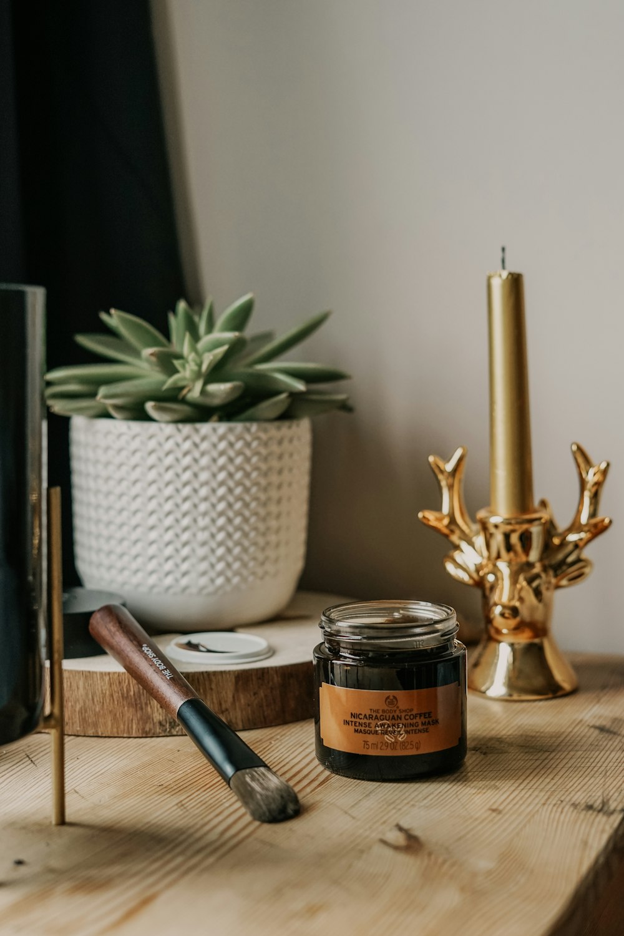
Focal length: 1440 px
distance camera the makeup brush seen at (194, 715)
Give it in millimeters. 606 millimeters or so.
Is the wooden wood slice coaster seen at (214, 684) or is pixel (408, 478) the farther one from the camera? I'd go with pixel (408, 478).
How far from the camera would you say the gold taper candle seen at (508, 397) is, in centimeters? Approximately 72 centimeters.
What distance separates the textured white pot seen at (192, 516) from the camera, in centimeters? Estimated at 74 centimeters.
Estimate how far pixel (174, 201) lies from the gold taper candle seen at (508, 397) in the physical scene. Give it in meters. Roughly 0.29 meters.
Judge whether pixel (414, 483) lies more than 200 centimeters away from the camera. No
